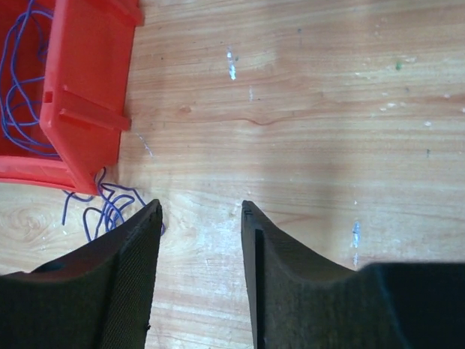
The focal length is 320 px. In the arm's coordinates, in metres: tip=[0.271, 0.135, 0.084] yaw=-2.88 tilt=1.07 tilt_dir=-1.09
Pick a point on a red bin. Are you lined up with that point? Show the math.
Red bin: pixel (97, 16)
Spot straight below the gripper: (247, 212)
Gap right in the image ≈ -0.090 m
Gap up in the image ≈ 0.134 m
Image right, in the arm's axes = (cos(yaw), sin(yaw)) = (cos(-2.88), sin(-2.88)) = (-0.966, -0.259)
Image up, in the arm's axes = (-sin(yaw), cos(yaw)) = (0.259, -0.966)
Move = gap right · image right + gap up · image up = -0.090 · (-0.966, -0.259) + 0.134 · (0.259, -0.966) = (0.122, -0.106) m
Goal = tip + move = (0.271, 0.135) + (0.122, -0.106) = (0.393, 0.029) m
Distance to move = √(0.122² + (-0.106)²) = 0.162 m
Lined up (within 0.02 m)? 0.162 ≥ 0.02, so no
